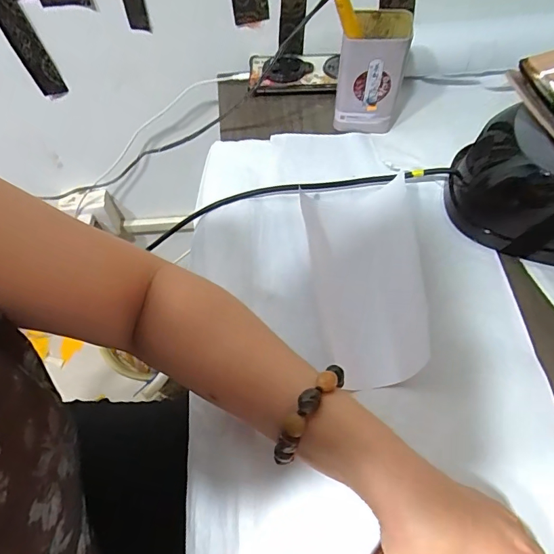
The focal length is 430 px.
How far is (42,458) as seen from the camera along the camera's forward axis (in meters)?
0.229

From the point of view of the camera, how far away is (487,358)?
38.3 centimetres

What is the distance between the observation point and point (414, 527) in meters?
0.231

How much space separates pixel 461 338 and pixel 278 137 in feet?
1.062

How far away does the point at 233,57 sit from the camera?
0.617 m

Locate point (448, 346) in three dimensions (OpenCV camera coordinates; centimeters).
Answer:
(15.5, 6.3, 38.8)

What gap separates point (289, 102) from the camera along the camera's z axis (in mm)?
597

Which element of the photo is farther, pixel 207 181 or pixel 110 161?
pixel 110 161

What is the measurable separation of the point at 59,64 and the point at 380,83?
17.94 inches

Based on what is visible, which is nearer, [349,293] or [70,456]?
[70,456]

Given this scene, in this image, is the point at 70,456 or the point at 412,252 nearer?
the point at 70,456

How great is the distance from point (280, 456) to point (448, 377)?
7.03 inches

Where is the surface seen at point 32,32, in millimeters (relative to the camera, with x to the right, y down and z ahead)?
(-325, -325, 586)

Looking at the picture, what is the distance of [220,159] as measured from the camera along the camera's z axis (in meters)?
0.573

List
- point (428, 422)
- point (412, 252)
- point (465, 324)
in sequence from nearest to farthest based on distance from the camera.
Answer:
point (428, 422) → point (465, 324) → point (412, 252)

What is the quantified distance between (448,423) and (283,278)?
200mm

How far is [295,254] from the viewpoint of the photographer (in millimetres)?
450

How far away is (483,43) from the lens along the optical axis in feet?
1.919

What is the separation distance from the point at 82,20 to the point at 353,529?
66.6 cm

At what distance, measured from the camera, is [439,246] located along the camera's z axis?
1.464 feet

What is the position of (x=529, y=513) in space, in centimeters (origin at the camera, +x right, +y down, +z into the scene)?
(19.0, 17.8, 31.7)

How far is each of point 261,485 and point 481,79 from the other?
582 mm

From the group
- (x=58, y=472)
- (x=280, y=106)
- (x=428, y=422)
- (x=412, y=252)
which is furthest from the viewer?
(x=280, y=106)
